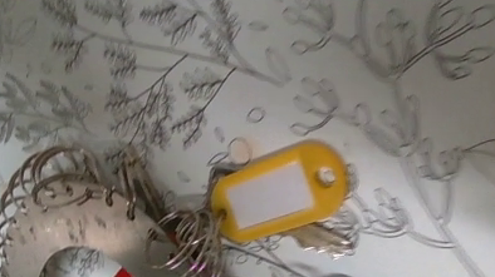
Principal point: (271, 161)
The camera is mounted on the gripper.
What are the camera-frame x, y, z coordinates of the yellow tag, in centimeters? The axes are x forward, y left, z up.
[15.0, -0.1, -0.9]
